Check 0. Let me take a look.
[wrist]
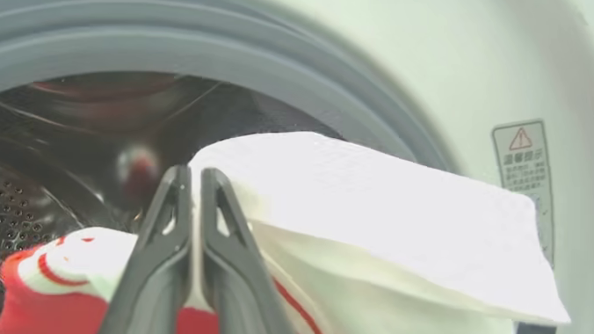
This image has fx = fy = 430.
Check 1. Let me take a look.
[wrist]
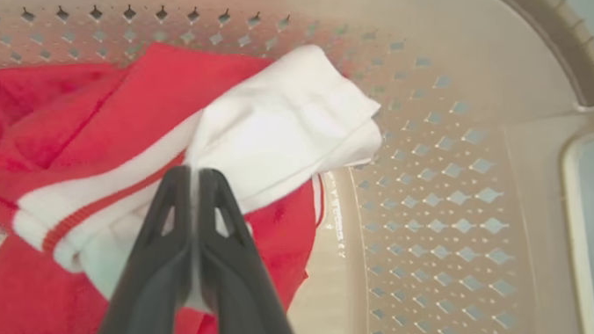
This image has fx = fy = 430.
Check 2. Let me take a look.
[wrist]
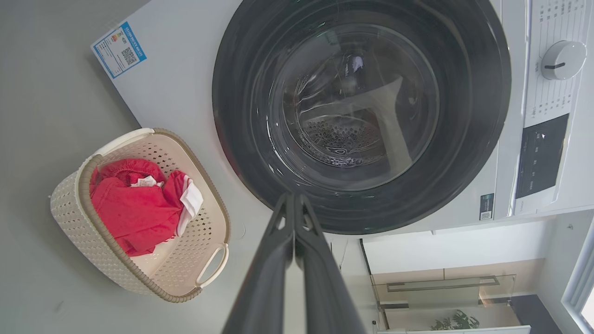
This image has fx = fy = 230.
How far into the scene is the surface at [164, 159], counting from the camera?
approximately 38 centimeters
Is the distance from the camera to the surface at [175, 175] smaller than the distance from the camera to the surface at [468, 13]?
no
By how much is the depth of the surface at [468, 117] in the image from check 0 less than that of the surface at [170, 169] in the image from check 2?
19 centimeters
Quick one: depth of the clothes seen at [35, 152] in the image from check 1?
approximately 12 centimeters
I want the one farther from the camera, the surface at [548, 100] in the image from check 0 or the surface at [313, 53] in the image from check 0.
the surface at [548, 100] in the image from check 0
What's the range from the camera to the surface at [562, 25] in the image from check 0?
approximately 18 centimeters
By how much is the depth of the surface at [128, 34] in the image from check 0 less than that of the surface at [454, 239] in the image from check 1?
5 centimeters
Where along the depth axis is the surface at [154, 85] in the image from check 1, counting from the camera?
approximately 12 centimeters
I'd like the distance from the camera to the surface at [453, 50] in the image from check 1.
approximately 15 centimeters
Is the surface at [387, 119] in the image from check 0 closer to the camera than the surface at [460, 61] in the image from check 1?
no
